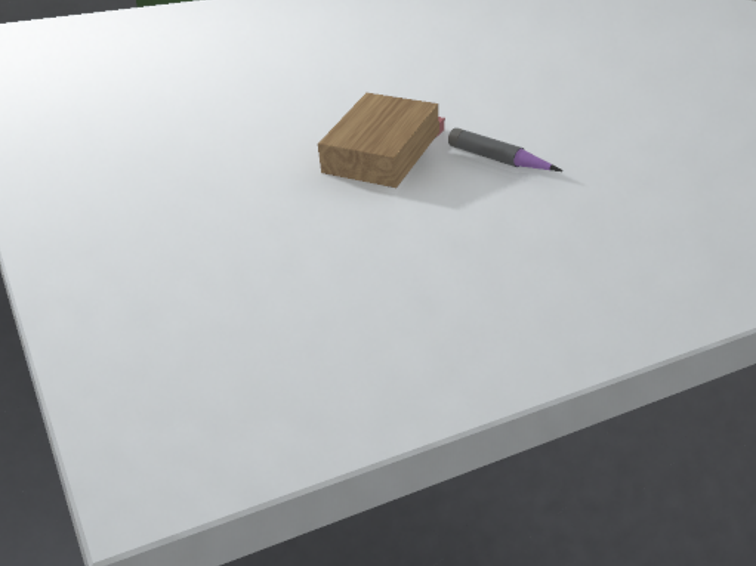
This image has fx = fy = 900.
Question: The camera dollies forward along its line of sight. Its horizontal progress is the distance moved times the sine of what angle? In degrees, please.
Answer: roughly 59°

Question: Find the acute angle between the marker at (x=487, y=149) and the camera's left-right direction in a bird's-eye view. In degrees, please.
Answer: roughly 42°

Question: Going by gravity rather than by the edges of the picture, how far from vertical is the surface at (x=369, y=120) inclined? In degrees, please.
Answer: roughly 80°

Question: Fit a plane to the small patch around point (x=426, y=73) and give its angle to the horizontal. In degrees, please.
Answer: roughly 0°

